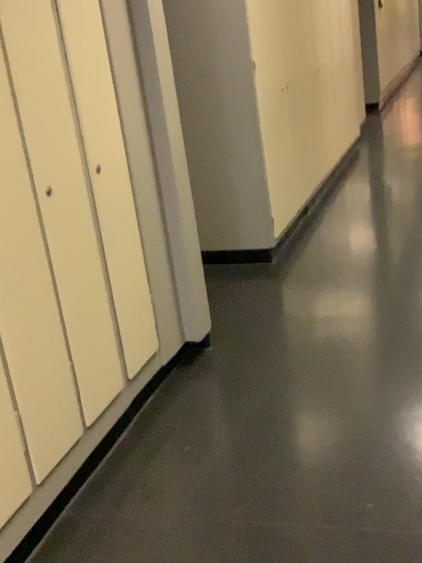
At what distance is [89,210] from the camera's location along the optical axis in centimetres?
268

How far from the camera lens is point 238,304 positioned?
411cm

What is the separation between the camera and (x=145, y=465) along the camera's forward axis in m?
2.72

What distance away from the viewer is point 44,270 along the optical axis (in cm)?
241

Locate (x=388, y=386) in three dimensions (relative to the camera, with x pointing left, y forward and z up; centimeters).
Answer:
(-68, 301, -40)

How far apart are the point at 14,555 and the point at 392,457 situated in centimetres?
118

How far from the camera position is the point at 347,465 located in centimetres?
254

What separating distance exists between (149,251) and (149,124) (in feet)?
1.61

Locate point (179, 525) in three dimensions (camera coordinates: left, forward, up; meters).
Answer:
(0.09, 2.36, -0.72)

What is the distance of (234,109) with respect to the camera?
14.7 ft

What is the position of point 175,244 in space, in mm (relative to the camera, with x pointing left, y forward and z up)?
(149, 3371, 155)

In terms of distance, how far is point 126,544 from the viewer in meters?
2.31

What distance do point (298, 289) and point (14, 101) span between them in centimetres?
222

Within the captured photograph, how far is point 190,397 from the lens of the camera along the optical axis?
3165 millimetres

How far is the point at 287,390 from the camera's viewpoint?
3.11 metres
